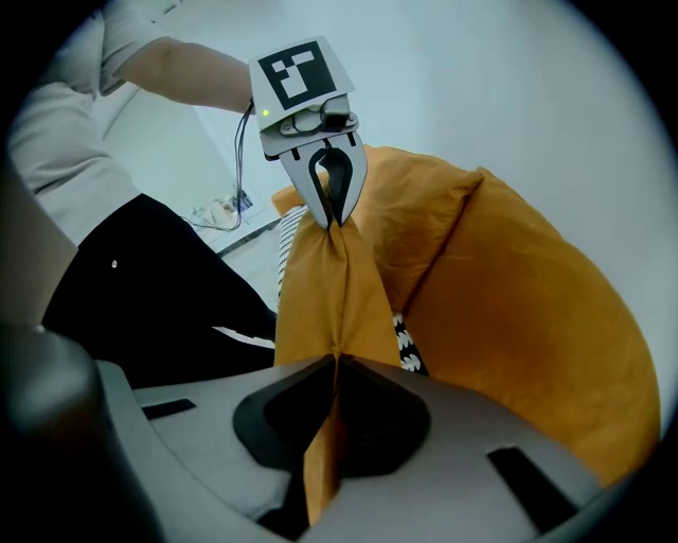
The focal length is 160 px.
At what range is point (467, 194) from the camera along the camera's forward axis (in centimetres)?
20.6

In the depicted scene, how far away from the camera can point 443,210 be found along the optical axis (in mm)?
241

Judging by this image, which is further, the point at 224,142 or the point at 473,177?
the point at 224,142

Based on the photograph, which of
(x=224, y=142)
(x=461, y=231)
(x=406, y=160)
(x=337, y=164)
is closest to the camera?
(x=337, y=164)

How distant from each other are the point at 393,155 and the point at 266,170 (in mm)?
1694

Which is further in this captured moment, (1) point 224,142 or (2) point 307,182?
(1) point 224,142

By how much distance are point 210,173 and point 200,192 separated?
0.28 m

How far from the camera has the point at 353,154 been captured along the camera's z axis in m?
0.15

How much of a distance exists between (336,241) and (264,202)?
196.9cm

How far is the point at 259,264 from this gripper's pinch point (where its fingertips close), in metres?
1.68

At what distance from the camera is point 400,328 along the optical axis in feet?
1.55

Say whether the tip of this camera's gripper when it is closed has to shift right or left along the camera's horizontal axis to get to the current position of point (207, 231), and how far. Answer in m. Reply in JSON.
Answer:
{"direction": "left", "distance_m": 1.753}

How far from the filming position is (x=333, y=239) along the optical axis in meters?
0.16

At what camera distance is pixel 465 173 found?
0.20 metres

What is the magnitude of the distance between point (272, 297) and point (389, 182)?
117.2cm

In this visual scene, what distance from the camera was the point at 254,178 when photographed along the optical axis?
1503 mm

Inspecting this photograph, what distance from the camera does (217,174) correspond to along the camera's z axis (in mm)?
1396

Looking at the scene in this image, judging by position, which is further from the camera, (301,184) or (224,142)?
(224,142)

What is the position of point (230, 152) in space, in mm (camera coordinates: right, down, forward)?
(-1178, -1303, 1259)

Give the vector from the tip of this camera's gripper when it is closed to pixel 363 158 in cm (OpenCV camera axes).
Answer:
(3.3, -18.6, 5.3)

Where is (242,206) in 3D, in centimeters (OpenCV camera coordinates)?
(-118.1, -81.5, 165.5)

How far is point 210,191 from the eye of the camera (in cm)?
148.6

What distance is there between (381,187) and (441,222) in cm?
18.9

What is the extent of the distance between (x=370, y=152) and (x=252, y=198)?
67.24 inches

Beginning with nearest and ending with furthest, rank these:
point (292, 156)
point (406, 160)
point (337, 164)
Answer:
1. point (292, 156)
2. point (337, 164)
3. point (406, 160)

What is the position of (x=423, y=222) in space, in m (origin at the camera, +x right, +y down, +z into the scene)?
(0.154, -0.098, 0.274)
